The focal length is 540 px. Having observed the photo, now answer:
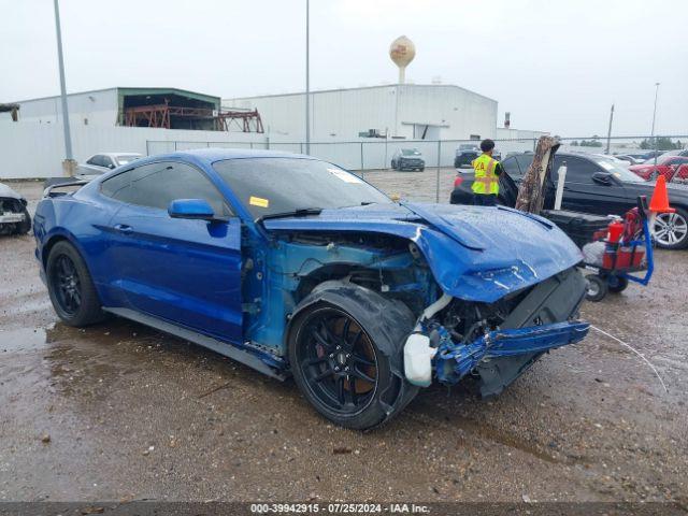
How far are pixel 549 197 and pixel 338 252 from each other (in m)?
7.13

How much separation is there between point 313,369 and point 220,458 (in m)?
0.72

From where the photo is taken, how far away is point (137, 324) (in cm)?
497

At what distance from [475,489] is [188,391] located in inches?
77.0

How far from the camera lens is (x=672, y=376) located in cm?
388

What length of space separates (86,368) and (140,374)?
0.46 metres

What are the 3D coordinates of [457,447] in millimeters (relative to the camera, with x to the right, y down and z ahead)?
(614, 1028, 2932)

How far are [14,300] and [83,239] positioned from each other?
6.68 ft

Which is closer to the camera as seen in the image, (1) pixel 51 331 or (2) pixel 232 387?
(2) pixel 232 387

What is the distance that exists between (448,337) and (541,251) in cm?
89

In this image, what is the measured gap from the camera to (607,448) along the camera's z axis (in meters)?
2.93

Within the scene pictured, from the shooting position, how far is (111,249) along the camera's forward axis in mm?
4297

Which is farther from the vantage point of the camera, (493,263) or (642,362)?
(642,362)

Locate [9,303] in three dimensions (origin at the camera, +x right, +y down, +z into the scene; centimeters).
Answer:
(-356, 49, 575)

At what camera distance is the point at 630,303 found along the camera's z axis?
5.85 meters

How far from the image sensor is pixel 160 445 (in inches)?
117

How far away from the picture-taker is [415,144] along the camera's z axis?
39281 millimetres

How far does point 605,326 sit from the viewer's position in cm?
505

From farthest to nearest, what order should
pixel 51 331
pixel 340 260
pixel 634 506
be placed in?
pixel 51 331
pixel 340 260
pixel 634 506

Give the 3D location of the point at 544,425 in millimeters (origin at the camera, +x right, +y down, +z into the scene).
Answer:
(1177, 981, 3176)

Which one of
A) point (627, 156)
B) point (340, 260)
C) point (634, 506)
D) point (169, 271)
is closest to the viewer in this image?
point (634, 506)

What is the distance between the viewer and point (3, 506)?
2.47 metres
